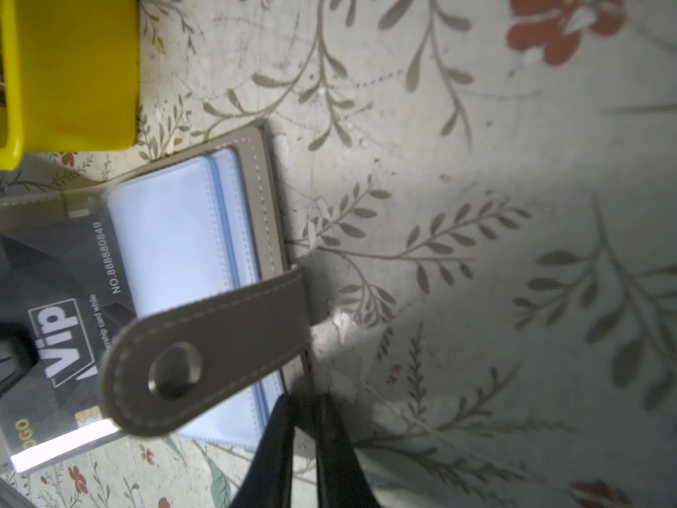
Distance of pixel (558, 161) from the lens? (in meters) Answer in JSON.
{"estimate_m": 0.067}

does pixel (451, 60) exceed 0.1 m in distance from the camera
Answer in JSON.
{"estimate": false}

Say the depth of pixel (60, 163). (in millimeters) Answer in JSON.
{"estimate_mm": 122}

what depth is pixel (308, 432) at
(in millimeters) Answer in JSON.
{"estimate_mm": 99}

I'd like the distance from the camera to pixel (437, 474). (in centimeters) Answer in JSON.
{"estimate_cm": 8.8}

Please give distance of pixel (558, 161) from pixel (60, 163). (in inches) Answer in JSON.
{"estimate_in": 7.5}

